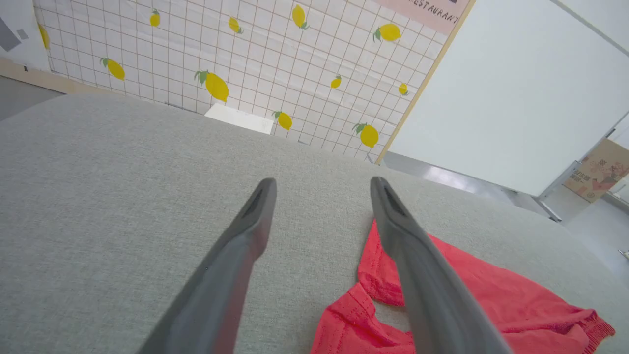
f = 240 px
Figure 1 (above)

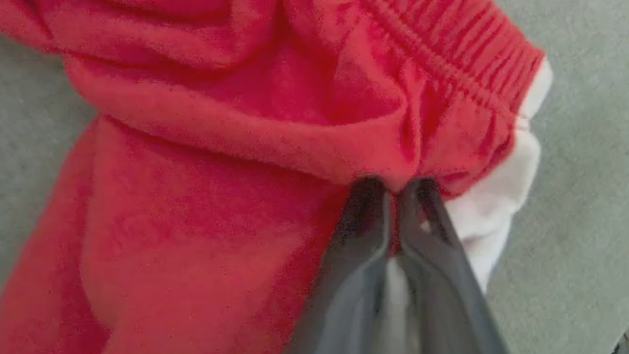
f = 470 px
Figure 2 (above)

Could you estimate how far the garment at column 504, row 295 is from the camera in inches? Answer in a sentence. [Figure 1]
The distance from the camera to the garment at column 504, row 295 is 10 inches.

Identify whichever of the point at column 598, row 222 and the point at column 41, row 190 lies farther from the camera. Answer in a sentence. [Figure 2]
Checking the point at column 598, row 222 against the point at column 41, row 190, the farther from the camera turns out to be the point at column 598, row 222.

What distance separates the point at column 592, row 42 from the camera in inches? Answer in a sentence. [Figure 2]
Seen from the camera, the point at column 592, row 42 lies at a depth of 9 inches.

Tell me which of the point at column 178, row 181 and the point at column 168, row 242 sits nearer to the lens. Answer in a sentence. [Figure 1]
In the comparison between the point at column 178, row 181 and the point at column 168, row 242, the closer to the camera is the point at column 168, row 242.

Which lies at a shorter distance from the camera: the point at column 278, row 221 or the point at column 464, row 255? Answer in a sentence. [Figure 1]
From the camera's viewpoint, the closer of the point at column 278, row 221 and the point at column 464, row 255 is the point at column 278, row 221.

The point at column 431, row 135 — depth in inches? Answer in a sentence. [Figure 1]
As far as I can tell, the point at column 431, row 135 is 46 inches from the camera.

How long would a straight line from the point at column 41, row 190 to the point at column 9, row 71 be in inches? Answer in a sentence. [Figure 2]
The straight-line distance between the point at column 41, row 190 and the point at column 9, row 71 is 1 inch.

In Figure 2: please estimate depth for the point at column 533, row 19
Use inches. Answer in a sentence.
From the lens, the point at column 533, row 19 is about 8 inches away.

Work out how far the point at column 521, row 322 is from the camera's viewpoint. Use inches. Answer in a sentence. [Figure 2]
The point at column 521, row 322 sits 7 inches from the camera.

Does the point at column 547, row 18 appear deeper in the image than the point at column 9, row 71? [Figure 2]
Yes

